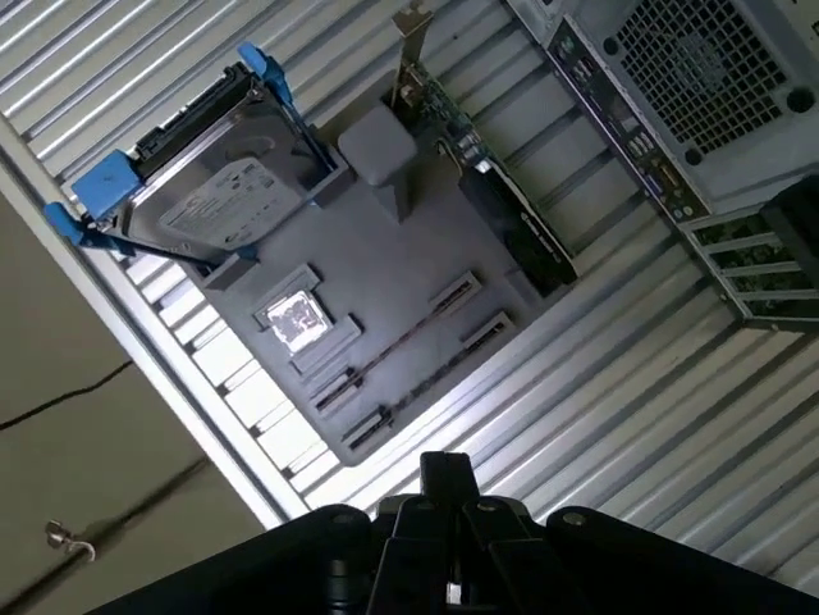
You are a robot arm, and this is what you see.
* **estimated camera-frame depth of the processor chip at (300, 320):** 35.5 centimeters
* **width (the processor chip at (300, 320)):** 3.6 centimeters
